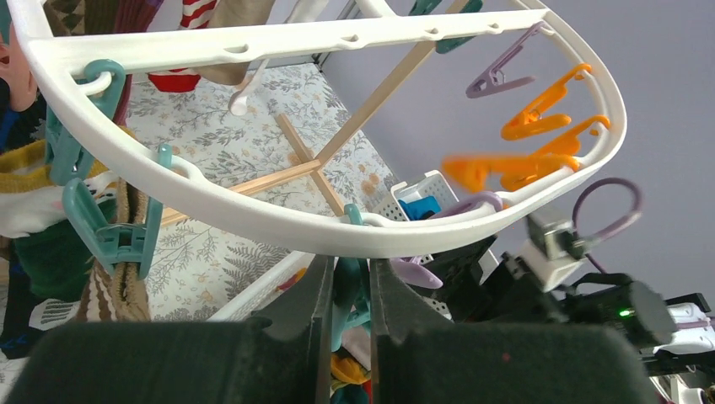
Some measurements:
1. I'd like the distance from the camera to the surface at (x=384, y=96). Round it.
59 cm.
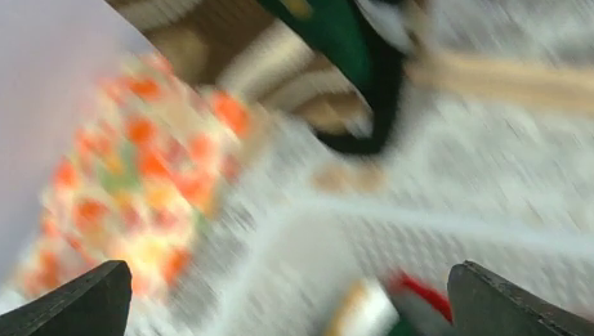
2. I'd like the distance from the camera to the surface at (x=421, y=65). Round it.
53 cm.
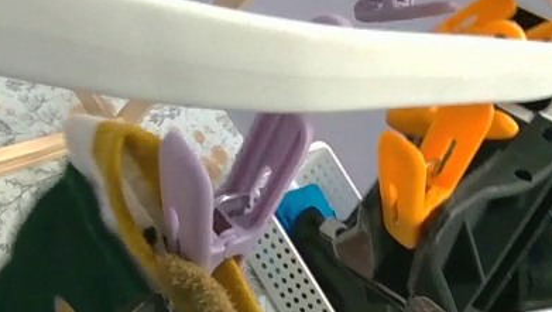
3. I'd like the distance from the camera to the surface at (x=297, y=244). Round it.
80 cm.
